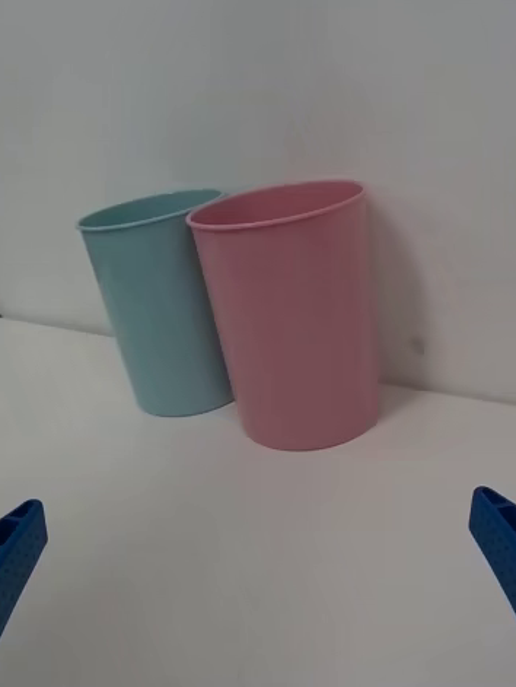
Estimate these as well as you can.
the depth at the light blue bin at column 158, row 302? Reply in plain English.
The camera is 0.588 m from the light blue bin at column 158, row 302.

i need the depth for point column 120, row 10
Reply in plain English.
Somewhere near 0.638 m.

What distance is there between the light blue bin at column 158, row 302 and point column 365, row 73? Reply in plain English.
It comes to 0.289 m.

